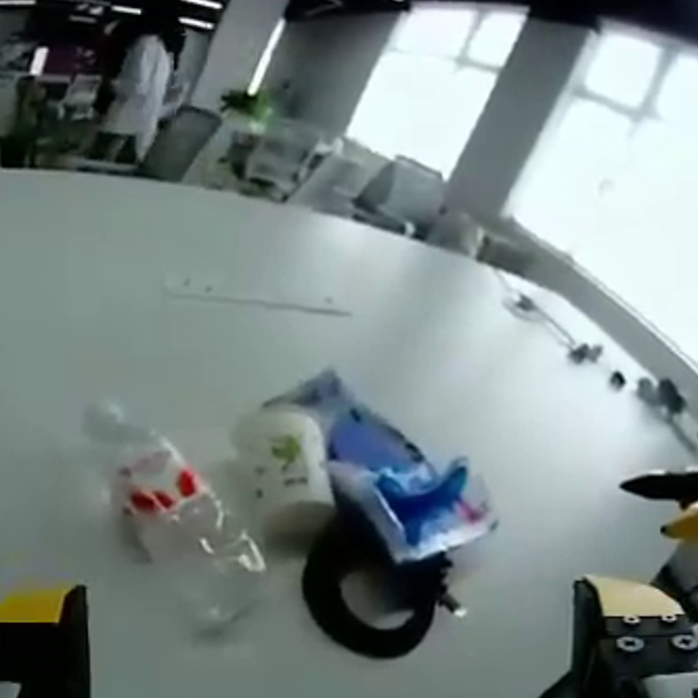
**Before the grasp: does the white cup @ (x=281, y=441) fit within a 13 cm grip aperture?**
Yes

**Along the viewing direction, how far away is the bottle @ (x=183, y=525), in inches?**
I'd estimate 10.0 in.

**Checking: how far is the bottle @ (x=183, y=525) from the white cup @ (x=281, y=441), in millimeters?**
I'd say 100 mm.

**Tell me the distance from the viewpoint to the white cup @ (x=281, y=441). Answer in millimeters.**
The camera is 323 mm from the white cup @ (x=281, y=441).

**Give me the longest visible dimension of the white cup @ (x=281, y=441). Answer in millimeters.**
I'd say 103 mm.

